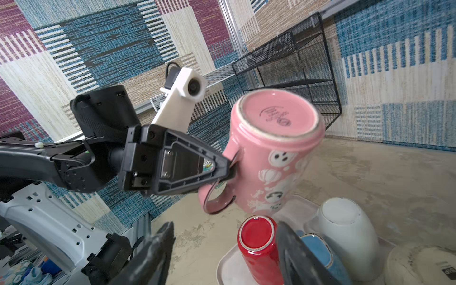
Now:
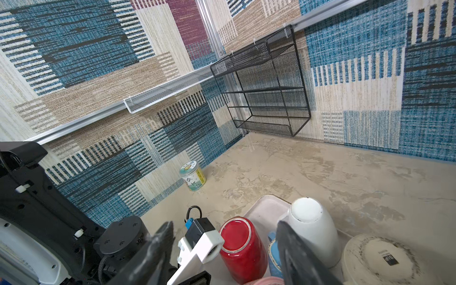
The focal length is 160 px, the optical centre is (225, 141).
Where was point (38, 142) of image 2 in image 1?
[79, 138]
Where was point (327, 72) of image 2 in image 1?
[361, 61]
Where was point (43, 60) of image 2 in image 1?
[84, 66]
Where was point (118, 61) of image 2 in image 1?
[146, 63]
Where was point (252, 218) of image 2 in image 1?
[276, 218]
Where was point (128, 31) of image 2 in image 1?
[155, 35]
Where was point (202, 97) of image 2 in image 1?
[224, 96]
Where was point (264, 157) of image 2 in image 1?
hidden
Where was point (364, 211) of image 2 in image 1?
[412, 218]
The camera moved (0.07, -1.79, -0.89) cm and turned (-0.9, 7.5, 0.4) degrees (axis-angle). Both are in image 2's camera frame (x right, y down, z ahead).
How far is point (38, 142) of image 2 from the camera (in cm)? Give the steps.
Same point in image 1: (79, 138)
Lens distortion: small
Corrected for the turn = (79, 138) rotated by (0.9, -7.5, -0.4) degrees = (35, 136)
Parallax in y = 136 − 142 = -6 px, too small to triangulate
Depth ≈ 50.2 cm
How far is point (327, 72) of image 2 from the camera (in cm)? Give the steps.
Same point in image 1: (361, 61)
Lens distortion: small, but non-square pixels can throw off triangulation
Depth ≈ 50.4 cm
